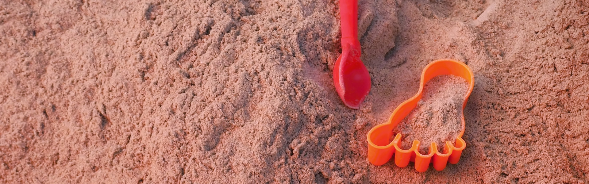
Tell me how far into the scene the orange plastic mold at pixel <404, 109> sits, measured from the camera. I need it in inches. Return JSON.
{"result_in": 23.8}
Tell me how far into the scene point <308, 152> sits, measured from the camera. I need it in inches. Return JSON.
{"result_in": 22.7}
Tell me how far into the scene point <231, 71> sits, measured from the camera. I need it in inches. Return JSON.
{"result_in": 23.3}
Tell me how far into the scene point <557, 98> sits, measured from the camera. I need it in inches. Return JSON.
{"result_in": 24.2}
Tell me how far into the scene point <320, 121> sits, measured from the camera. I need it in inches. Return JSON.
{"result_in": 23.4}
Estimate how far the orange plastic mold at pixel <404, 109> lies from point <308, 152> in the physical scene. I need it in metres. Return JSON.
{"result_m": 0.110}
